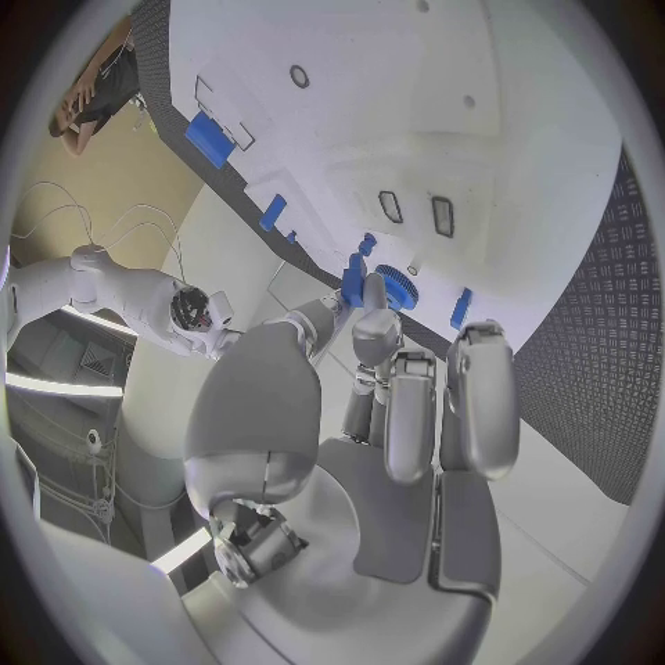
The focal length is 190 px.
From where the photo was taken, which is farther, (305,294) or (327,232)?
(305,294)

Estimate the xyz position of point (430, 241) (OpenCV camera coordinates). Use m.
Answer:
(0.065, -0.051, 0.113)

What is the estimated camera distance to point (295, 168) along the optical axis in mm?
157

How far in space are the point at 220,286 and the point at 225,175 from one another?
3.926 feet

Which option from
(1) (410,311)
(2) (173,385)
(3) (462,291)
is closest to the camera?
(3) (462,291)

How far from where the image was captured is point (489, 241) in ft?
0.265

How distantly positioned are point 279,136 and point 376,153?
0.315 feet

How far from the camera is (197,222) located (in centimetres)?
107.3

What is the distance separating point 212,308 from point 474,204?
1.145ft

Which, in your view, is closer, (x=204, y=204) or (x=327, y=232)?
(x=327, y=232)

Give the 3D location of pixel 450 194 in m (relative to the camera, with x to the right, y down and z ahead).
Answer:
(0.058, -0.056, 0.074)

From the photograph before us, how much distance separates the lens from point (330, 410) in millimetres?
1040

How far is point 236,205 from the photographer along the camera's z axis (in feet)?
1.526

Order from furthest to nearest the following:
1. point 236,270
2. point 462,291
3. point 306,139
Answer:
point 236,270, point 462,291, point 306,139

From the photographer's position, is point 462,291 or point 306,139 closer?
point 306,139

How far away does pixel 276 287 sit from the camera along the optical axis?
152.6 centimetres

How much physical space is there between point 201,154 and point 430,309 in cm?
49.4

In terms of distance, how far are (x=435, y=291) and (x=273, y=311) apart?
142.5cm

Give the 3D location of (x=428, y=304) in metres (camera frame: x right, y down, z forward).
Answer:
(0.110, -0.029, 0.204)

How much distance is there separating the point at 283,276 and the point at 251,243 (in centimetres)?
34.8

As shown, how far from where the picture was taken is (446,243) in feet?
0.334

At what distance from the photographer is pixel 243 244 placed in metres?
1.338

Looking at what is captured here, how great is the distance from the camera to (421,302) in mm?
214
